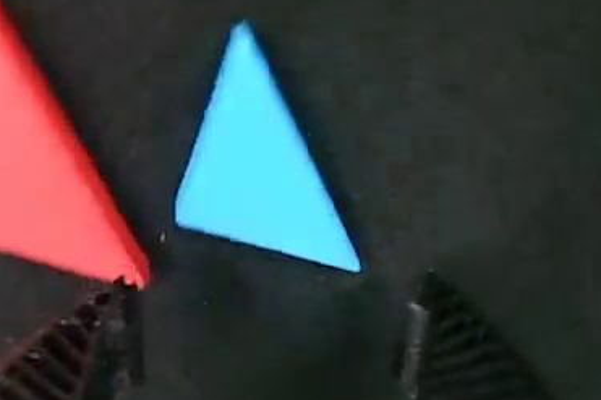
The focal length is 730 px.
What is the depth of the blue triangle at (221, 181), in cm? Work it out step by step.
Physical size: about 2.5 cm
Edges: (175, 203), (304, 144)
Size in pixels = sqrt((304 - 175)^2 + (203 - 144)^2) = 142 px
Distance = focal length * physical size / size in pixels = 730 * 2.5 / 142 = 12.9 cm
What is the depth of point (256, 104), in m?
0.124
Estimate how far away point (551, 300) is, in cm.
15.3
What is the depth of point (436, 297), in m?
0.120
